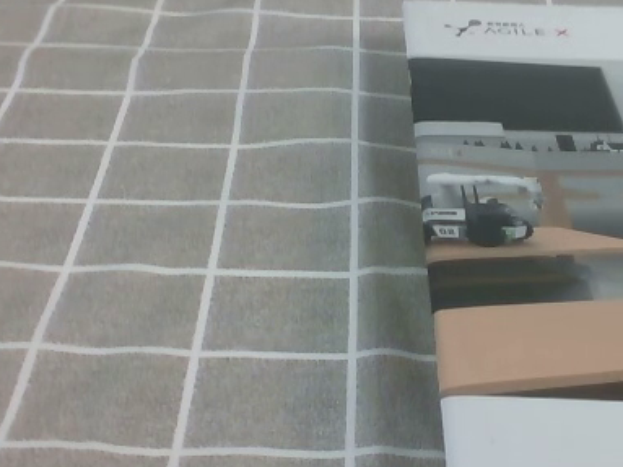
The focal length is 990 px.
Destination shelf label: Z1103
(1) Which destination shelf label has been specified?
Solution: Z1103
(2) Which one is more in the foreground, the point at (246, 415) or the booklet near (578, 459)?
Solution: the booklet near (578, 459)
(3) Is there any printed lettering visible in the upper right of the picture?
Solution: Yes, there is.
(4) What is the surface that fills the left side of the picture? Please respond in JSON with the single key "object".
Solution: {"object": "grey cloth with a white grid pattern"}
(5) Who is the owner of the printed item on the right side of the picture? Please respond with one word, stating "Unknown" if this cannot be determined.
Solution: Unknown
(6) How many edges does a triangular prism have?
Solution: Nine edges
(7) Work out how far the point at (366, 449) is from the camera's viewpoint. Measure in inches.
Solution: 10.5 inches
